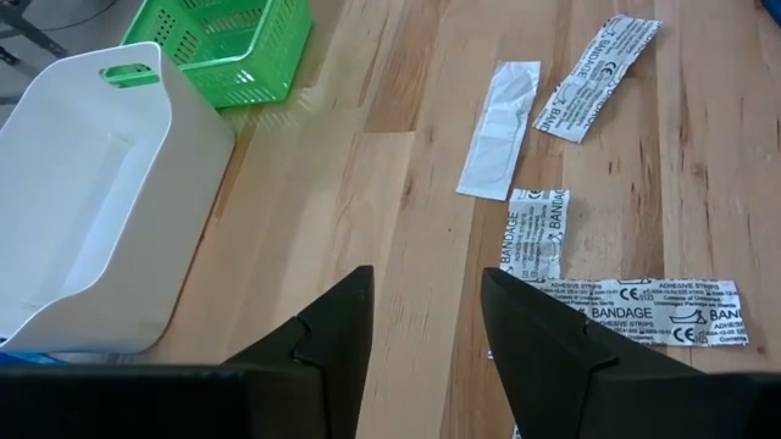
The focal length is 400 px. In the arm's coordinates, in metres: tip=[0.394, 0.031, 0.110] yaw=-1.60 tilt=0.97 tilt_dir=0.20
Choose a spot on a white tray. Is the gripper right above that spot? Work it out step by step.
White tray: at (84, 209)
Where the gripper would land: (479, 369)
Error right in the image ≈ -0.303 m
Error up in the image ≈ 0.145 m
Image right, in the arm's axes = (cos(yaw), sin(yaw)) = (cos(-1.60), sin(-1.60)) = (-0.029, -1.000)
Image up, in the arm's axes = (-sin(yaw), cos(yaw)) = (1.000, -0.029)
Move = error right · image right + error up · image up = -0.303 · (-0.029, -1.000) + 0.145 · (1.000, -0.029) = (0.154, 0.299) m
Target = tip + move = (0.394, 0.031) + (0.154, 0.299) = (0.548, 0.330) m
Length of the move = √(0.154² + 0.299²) = 0.336 m
Lined up (within 0.02 m)? 0.336 ≥ 0.02, so no
